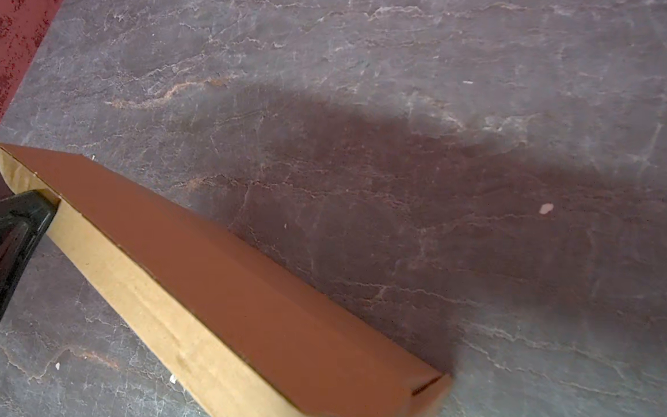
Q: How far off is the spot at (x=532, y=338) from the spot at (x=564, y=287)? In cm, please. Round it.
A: 3 cm
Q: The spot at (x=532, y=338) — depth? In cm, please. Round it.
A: 23 cm
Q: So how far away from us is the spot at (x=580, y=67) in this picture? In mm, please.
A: 277 mm
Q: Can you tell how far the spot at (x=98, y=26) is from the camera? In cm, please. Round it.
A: 49 cm
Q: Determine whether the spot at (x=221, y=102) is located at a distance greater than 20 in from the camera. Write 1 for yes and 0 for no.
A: 0
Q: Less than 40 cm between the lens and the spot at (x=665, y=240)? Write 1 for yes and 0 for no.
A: 1
